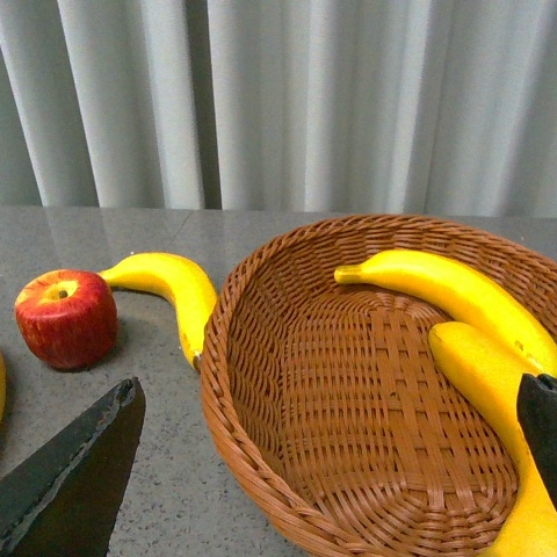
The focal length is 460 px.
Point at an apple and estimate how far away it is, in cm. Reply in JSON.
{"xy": [65, 308], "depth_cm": 32.5}
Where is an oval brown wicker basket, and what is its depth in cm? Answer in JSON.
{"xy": [364, 457], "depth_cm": 26.3}
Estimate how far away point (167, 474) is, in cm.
26.8
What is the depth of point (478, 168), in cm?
61.8
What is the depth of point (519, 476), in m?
0.246
